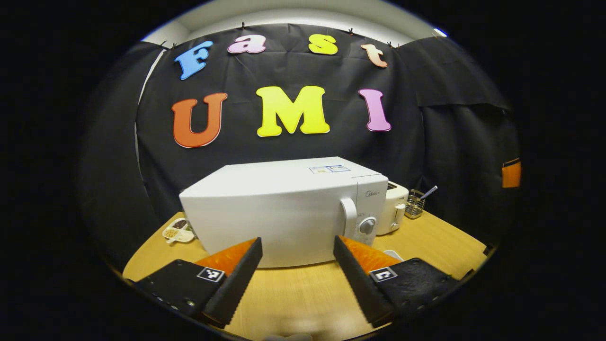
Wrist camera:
Q1. Depth estimate for the white microwave seen at (279, 208), please. Answer in cm. Round it.
A1. 24 cm

Q2. Determine whether the spot at (361, 269) is positioned at a distance of less than 19 cm from the camera. Return a boolean.
A2. true

Q3. Quick check: how far is the white microwave seen at (279, 208) from the spot at (361, 269)? Answer in cm. Round it.
A3. 18 cm

Q4. Work out how far the spot at (294, 88) is from the camera's viewpoint. Answer in cm. Round it.
A4. 62 cm

Q5. How far does the spot at (402, 152) lie from the point of view of this shot? Answer in cm. Round it.
A5. 74 cm

Q6. What distance is the spot at (298, 168) from the camera at? Answer in cm. Round it.
A6. 36 cm

Q7. Could you estimate how far the spot at (243, 140) is from the camera? Answer in cm. Round it.
A7. 61 cm

Q8. What is the true 3D distance from the spot at (402, 152) to the spot at (294, 88)? Answer in cm. Round it.
A8. 71 cm

